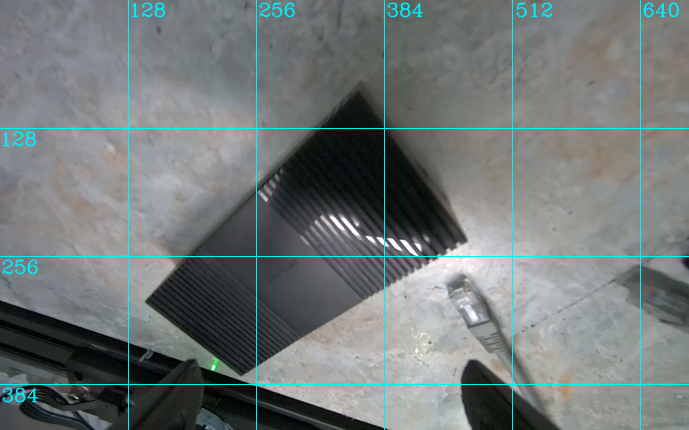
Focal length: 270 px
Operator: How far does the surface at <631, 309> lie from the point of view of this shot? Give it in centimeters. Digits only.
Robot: 14.6
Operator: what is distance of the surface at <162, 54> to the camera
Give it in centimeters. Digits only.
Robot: 10.9
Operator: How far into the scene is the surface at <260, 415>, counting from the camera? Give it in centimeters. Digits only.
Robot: 20.8
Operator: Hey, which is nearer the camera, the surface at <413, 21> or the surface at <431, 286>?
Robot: surface at <413, 21>
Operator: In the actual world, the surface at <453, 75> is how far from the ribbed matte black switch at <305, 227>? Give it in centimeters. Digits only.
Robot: 7.9
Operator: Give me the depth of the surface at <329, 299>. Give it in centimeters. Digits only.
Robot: 12.7
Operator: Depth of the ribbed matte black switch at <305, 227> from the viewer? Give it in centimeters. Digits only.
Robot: 11.1
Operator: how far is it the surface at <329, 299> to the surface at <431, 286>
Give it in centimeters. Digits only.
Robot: 5.8
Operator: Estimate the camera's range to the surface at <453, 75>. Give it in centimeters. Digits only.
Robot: 10.7
